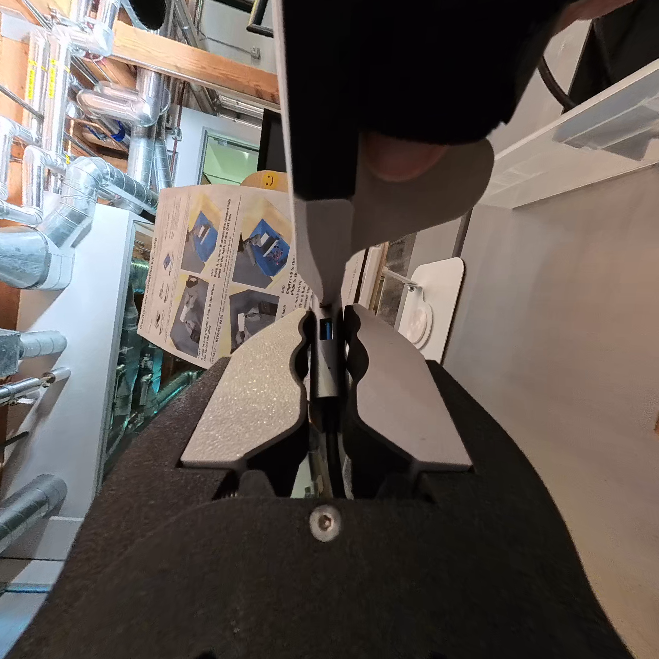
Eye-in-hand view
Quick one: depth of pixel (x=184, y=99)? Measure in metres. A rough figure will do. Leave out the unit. 3.6
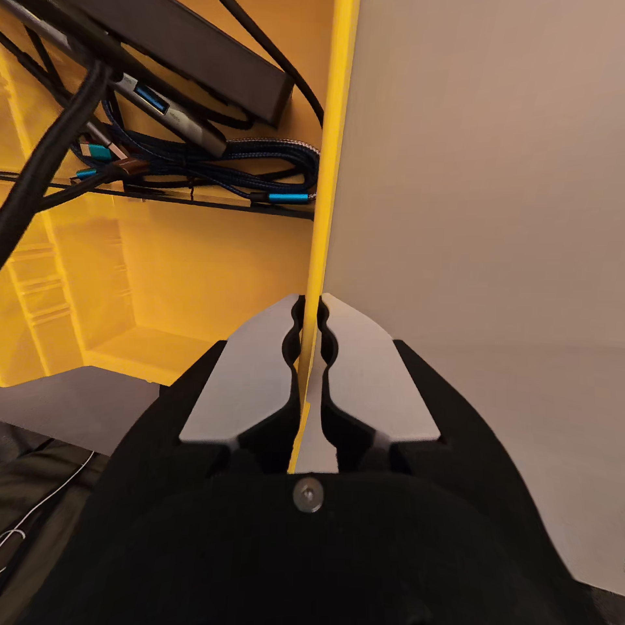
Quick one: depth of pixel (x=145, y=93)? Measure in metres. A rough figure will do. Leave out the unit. 0.1
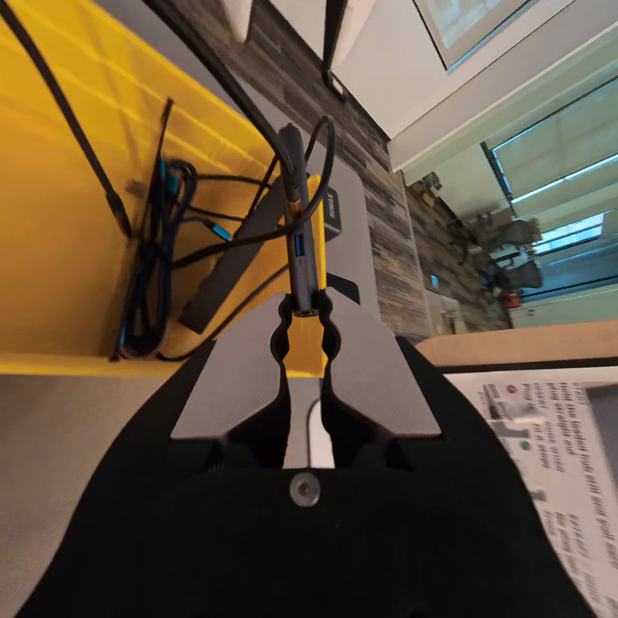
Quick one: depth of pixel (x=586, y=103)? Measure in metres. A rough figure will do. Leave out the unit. 2.9
